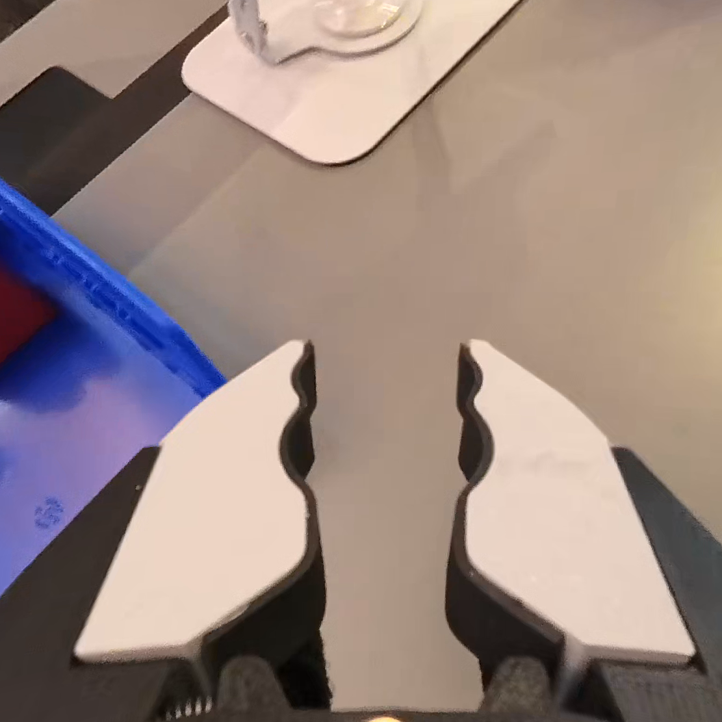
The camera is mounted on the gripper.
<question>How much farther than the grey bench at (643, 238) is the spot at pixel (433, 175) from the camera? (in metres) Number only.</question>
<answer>0.043</answer>
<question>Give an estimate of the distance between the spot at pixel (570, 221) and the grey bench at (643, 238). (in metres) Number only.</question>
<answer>0.037</answer>
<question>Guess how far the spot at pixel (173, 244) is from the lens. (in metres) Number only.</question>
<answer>0.323</answer>
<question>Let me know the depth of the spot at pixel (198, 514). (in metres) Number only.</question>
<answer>0.079</answer>
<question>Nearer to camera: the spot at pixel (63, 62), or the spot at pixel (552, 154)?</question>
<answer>spot at pixel (552, 154)</answer>
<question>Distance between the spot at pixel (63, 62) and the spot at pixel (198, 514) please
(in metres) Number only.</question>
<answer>0.461</answer>
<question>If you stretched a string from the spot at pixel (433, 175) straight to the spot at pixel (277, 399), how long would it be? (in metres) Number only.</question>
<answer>0.242</answer>
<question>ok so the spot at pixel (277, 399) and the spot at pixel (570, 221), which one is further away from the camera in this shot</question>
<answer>spot at pixel (570, 221)</answer>
